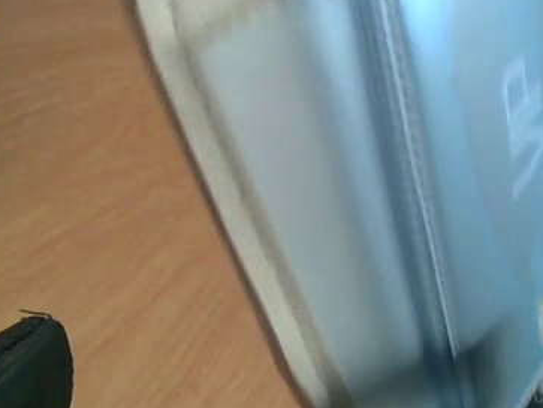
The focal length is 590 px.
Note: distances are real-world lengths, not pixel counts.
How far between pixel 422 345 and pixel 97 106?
1.280 feet

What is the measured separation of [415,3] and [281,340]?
0.042 meters

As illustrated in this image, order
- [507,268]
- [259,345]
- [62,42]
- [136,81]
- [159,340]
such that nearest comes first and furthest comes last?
1. [507,268]
2. [159,340]
3. [259,345]
4. [62,42]
5. [136,81]

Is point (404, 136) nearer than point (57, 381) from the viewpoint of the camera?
Yes

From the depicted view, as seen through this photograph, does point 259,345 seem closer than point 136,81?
Yes

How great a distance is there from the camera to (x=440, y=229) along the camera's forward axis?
0.076 metres

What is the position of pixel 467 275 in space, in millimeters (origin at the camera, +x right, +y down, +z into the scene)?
(28, 10, 84)

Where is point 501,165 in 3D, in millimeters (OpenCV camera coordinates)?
(34, -6, 84)

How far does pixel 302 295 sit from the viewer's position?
7.2 centimetres

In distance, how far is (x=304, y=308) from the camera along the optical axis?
73 millimetres

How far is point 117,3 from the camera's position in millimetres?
536

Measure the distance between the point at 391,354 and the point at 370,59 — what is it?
42 mm

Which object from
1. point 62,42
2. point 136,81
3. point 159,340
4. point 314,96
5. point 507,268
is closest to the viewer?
point 314,96

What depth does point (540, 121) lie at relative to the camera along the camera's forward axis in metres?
0.090

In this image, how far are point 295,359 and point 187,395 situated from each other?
278 millimetres

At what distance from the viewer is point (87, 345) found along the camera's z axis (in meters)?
0.315

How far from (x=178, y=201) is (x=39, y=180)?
10.1cm

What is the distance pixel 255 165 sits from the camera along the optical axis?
63 mm

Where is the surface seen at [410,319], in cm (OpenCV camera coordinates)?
(1.9, 1.6, 8.1)

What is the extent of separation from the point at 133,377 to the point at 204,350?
0.170 feet

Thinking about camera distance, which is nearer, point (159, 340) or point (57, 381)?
point (57, 381)

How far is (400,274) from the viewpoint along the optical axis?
0.252 ft

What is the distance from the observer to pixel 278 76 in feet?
0.197
